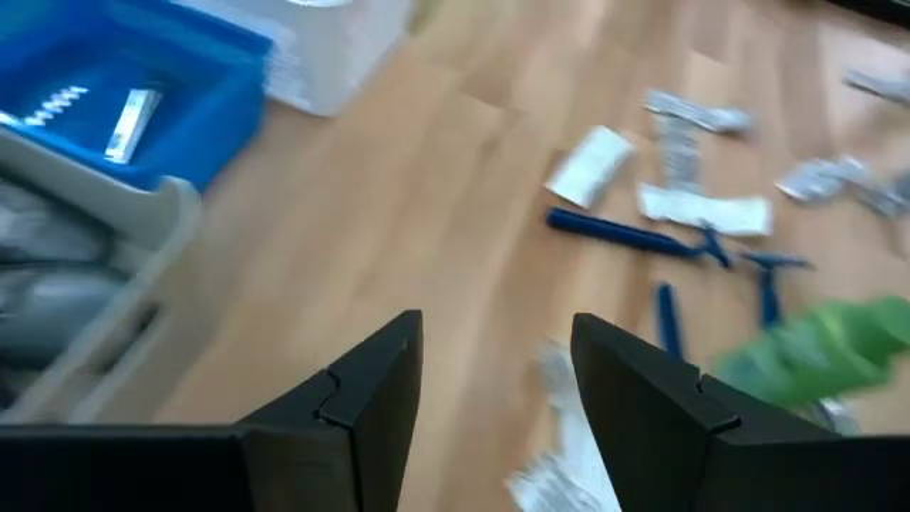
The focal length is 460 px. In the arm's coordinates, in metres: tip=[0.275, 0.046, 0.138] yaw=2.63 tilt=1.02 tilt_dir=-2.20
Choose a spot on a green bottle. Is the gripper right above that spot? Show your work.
Green bottle: pixel (819, 356)
Spot straight below the gripper: (429, 472)
Error right in the image ≈ 0.156 m
Error up in the image ≈ 0.035 m
Image right, in the arm's axes = (cos(yaw), sin(yaw)) = (cos(2.63), sin(2.63)) = (-0.872, 0.490)
Image up, in the arm's axes = (-sin(yaw), cos(yaw)) = (-0.490, -0.872)
Move = error right × image right + error up × image up = 0.156 × (-0.872, 0.490) + 0.035 × (-0.490, -0.872) = (-0.153, 0.046) m
Goal = tip + move = (0.275, 0.046) + (-0.153, 0.046) = (0.122, 0.092) m
Length of the move = √((-0.153)² + 0.046²) = 0.160 m
Lined up (within 0.02 m)? 0.160 ≥ 0.02, so no
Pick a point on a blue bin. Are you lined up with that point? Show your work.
Blue bin: pixel (111, 47)
Spot straight below the gripper: (429, 472)
Error right in the image ≈ -0.226 m
Error up in the image ≈ 0.243 m
Image right, in the arm's axes = (cos(yaw), sin(yaw)) = (cos(2.63), sin(2.63)) = (-0.872, 0.490)
Image up, in the arm's axes = (-sin(yaw), cos(yaw)) = (-0.490, -0.872)
Move = error right × image right + error up × image up = -0.226 × (-0.872, 0.490) + 0.243 × (-0.490, -0.872) = (0.078, -0.323) m
Goal = tip + move = (0.275, 0.046) + (0.078, -0.323) = (0.353, -0.277) m
Length of the move = √(0.078² + (-0.323)²) = 0.332 m
Lined up (within 0.02 m)? 0.332 ≥ 0.02, so no
